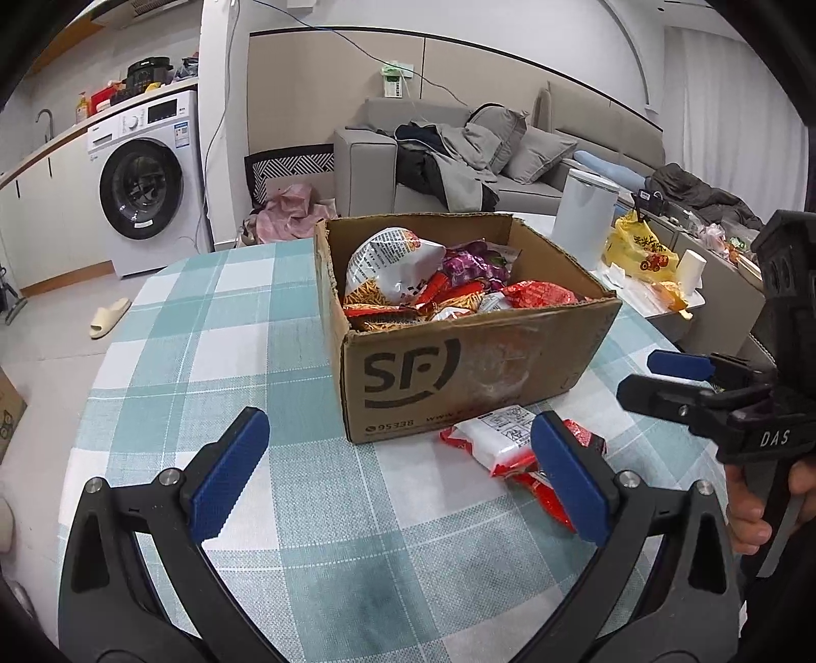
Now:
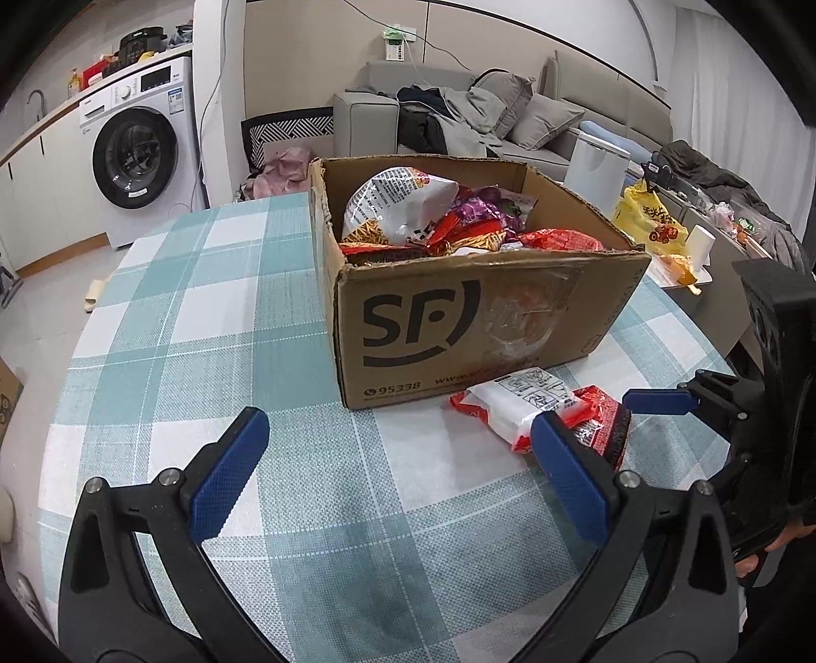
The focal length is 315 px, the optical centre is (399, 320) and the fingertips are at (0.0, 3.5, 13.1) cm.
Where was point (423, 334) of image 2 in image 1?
[413, 381]
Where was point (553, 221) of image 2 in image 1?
[535, 270]
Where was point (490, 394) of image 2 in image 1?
[473, 430]
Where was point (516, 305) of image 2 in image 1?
[493, 355]
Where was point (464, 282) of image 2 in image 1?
[446, 341]
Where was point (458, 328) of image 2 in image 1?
[443, 375]
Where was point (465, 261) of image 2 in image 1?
[446, 324]
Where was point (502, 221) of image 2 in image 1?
[486, 274]
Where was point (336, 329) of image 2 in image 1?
[342, 379]
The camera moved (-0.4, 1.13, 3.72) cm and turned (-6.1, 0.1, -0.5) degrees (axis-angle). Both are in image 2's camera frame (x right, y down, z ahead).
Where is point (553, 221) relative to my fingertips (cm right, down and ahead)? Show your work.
Match in image 1: (535, 270)
Lens distortion: too large to triangulate
Depth ≈ 28.5 cm
Right of the camera ≈ 15.9 cm
Down from the camera ≈ -10.2 cm
From the fingertips = (right, down, depth) - fingertips = (15.9, -10.2, 28.5) - (0.0, 3.5, 13.1) = (15.9, -13.7, 15.4) cm
Between the fingers? no
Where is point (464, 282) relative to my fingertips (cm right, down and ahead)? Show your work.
Match in image 1: (446, 341)
Lens distortion: small
With the camera's turn undone = (446, 341) rotated by (6.1, -0.1, 0.5) degrees = (445, 308)
Parallax in y = 308 - 282 = 26 px
Pixels from centre = 308 - 320 = -12 px
Depth = (focal length * move down - pixels from centre * move ahead) / parallax = (315 * 1.13 - (-12) * 3.72) / 26 = (355.95 - (-44.64)) / 26 = 400.59 / 26 = 15.4 cm
Right of the camera = (x - centre x) * depth / focal length = (464 - 399) * 15.4 / 315 = 3.2 cm
Down from the camera = (y - centre y) * depth / focal length = (282 - 320) * 15.4 / 315 = -1.9 cm
From the fingertips = (right, down, depth) - fingertips = (3.2, -1.9, 15.4) - (0.0, 3.5, 13.1) = (3.2, -5.4, 2.3) cm
Between the fingers? no
